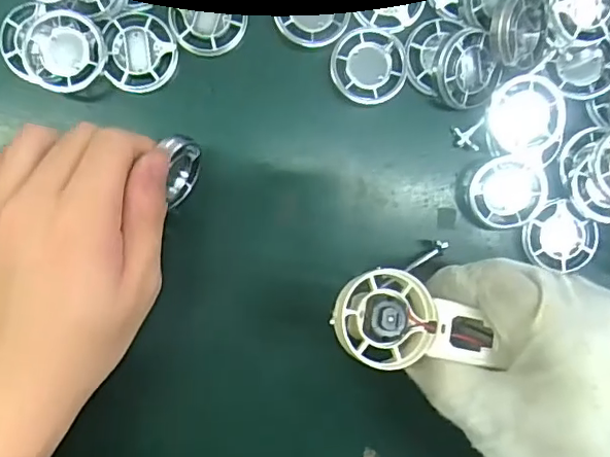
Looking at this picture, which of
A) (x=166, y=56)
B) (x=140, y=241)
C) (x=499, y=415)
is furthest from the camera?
(x=166, y=56)

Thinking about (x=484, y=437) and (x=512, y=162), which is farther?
(x=512, y=162)

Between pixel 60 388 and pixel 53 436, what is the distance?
0.026 metres

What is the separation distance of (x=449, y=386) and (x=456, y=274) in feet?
0.149

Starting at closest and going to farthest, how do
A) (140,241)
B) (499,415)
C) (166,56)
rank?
(499,415) → (140,241) → (166,56)

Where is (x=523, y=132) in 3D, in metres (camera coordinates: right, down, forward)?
(0.112, -0.049, 0.299)

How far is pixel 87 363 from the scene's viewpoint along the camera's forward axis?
0.800ft

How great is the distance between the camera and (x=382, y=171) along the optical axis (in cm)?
31.1

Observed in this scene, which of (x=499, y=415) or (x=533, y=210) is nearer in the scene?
(x=499, y=415)

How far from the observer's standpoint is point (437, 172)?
311 mm

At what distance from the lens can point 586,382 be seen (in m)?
0.202

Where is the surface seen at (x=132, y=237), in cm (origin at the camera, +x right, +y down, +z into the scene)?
(-7.3, 0.4, 24.8)

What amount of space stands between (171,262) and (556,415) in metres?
0.193

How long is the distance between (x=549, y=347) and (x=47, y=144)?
0.219m

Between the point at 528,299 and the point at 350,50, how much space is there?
15.3 cm

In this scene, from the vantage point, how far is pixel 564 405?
0.682ft

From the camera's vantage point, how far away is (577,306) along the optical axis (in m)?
0.218

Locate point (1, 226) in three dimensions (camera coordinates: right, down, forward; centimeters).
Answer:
(-12.0, -0.1, 23.3)

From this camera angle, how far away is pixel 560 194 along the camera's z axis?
0.306 m

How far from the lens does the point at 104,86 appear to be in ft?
1.000

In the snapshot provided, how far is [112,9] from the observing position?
28.9 cm

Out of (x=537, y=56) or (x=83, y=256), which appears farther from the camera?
(x=537, y=56)

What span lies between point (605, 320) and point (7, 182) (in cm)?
24.2
